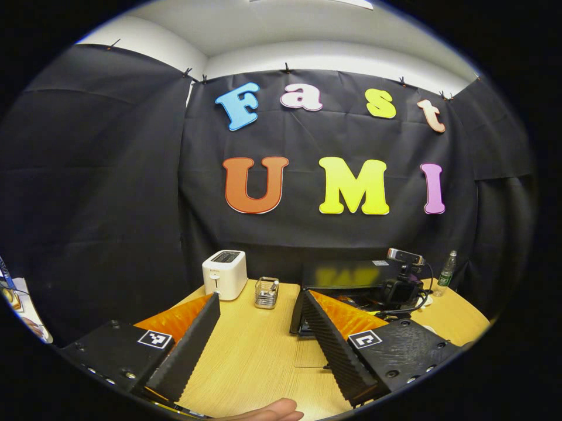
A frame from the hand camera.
(1) Report the depth value at the table at (255, 351).
Solution: roughly 319 mm
(2) what is distance of the point at (218, 261) to the camera
Solution: roughly 557 mm
(3) Let me know the depth of the point at (281, 208).
Solution: roughly 811 mm
(4) For the log: distance between the point at (281, 208) and the table at (255, 351)?
Solution: roughly 628 mm
